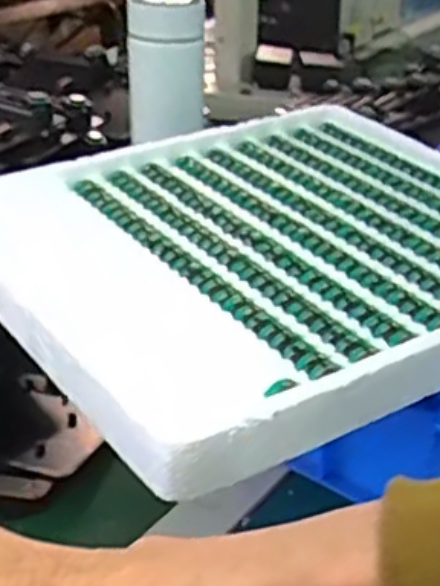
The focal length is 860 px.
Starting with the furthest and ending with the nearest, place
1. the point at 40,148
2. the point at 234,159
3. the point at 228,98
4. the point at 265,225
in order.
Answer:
the point at 228,98
the point at 40,148
the point at 234,159
the point at 265,225

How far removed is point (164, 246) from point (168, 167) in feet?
0.38

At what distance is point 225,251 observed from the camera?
1.625 feet

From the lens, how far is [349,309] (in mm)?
445

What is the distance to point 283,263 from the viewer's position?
486mm

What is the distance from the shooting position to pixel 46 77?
3.343ft

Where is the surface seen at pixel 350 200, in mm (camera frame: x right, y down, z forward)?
(84, -58, 559)

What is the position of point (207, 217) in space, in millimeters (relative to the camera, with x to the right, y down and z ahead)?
(-8, -45, 535)

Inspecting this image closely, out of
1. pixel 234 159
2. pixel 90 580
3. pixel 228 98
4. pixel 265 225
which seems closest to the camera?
pixel 90 580

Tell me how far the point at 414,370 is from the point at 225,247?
15.1cm

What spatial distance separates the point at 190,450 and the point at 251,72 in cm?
96.7

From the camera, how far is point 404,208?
0.55 meters

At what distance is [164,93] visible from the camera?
0.79 m

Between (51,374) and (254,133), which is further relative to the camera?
(254,133)

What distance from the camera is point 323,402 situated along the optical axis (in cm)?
36.8

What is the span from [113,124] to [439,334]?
58.6cm

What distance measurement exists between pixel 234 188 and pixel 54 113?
324 millimetres

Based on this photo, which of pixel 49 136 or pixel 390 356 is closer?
pixel 390 356

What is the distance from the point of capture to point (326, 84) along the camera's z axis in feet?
3.88

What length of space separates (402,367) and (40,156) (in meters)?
0.49

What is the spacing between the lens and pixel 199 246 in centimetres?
50.2

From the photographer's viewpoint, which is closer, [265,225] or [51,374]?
[51,374]

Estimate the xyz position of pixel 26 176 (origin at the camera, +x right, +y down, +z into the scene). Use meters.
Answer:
(-0.123, -0.073, 0.567)
